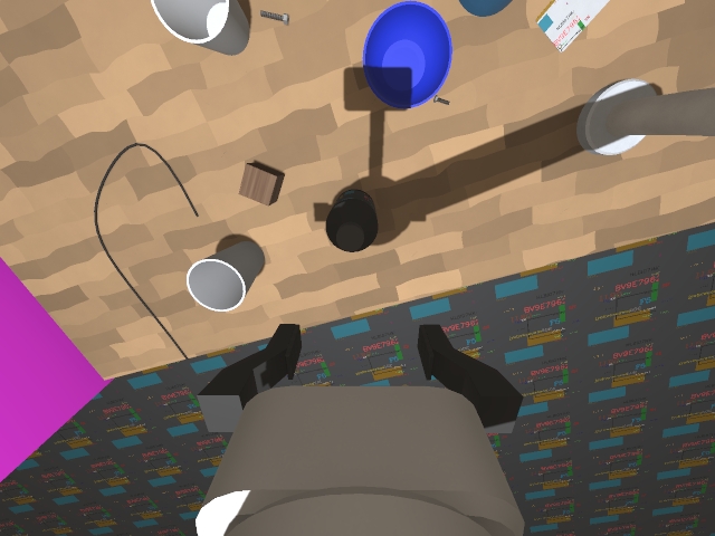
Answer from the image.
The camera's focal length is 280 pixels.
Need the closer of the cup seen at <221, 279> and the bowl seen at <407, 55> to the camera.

Should be the bowl.

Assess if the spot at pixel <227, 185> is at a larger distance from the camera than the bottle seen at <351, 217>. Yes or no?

yes

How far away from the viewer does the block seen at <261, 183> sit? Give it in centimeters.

Roughly 39 cm from the viewpoint.

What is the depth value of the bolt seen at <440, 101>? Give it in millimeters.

I'd estimate 383 mm.

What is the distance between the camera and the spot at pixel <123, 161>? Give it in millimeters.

Roughly 427 mm.

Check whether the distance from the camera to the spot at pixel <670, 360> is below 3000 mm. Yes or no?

yes

